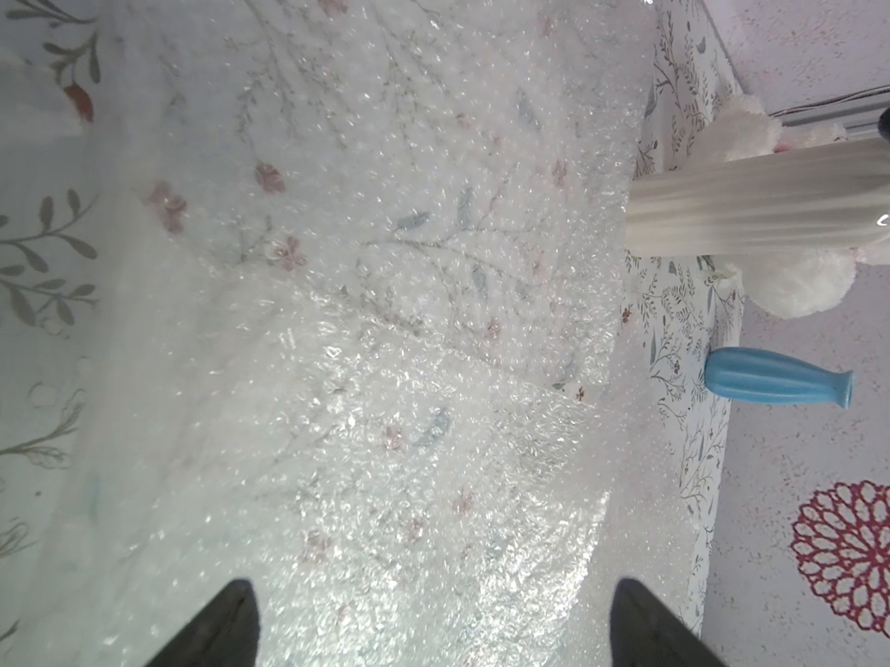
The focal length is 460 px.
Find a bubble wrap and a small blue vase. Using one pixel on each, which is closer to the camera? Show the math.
Bubble wrap: pixel (383, 103), depth: about 18.7 cm
Small blue vase: pixel (750, 374), depth: about 50.2 cm
Comparison: 18.7 < 50.2
Closer: bubble wrap
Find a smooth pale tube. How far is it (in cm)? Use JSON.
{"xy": [827, 197], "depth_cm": 26.5}
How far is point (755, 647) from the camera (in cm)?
64.5
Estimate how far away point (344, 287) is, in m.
0.182
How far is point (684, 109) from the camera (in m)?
0.419
